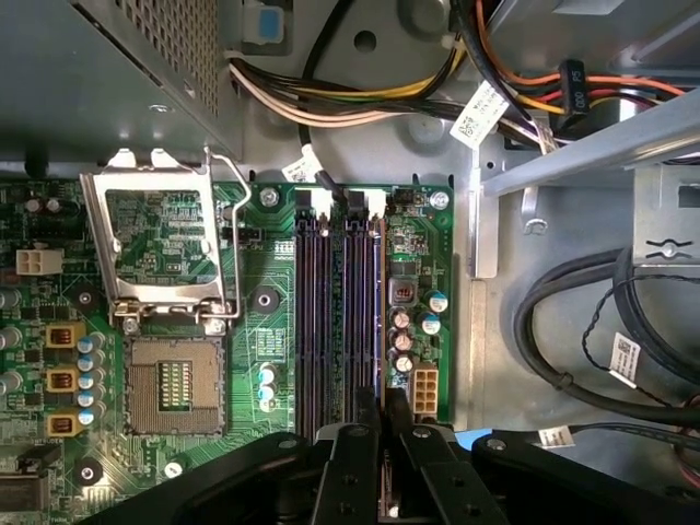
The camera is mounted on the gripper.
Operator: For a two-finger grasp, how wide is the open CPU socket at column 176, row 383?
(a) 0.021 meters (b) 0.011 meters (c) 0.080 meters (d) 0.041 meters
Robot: (d)
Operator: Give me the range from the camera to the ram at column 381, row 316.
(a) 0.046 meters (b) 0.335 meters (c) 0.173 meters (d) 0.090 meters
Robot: (c)
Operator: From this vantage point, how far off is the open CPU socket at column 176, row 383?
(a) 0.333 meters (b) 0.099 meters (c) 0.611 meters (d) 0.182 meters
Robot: (d)
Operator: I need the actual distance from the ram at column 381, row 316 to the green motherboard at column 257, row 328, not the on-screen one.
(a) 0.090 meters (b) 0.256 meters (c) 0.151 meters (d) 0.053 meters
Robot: (d)
